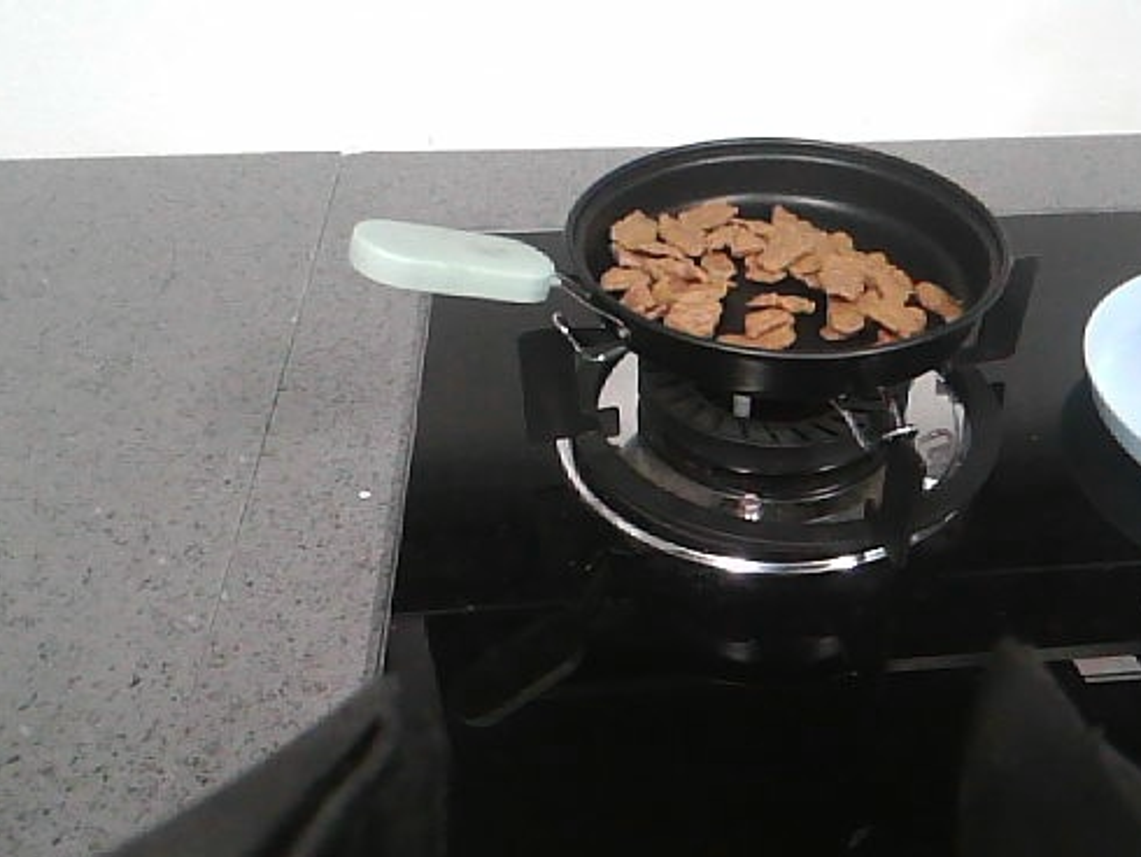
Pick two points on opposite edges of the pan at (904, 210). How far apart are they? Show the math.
Real size: about 22.3 cm
Edges: (357, 268), (1009, 268)
Size in the image = 1009 - 357 = 652 px
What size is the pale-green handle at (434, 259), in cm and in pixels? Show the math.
Real size: about 6.3 cm
Edges: (349, 247), (554, 277)
Size in the image = sqrt((554 - 349)^2 + (277 - 247)^2) = 207 px
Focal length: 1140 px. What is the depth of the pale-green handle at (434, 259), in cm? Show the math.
Distance from the camera = focal length * real size / size in the image = 1140 * 6.3 / 207 = 34.7 cm
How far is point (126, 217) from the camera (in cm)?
59.4
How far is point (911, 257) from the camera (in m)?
0.46
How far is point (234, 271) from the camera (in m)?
0.56
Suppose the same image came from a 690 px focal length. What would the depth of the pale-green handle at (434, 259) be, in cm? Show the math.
Distance from the camera = focal length * real size / size in the image = 690 * 6.3 / 207 = 21.0 cm
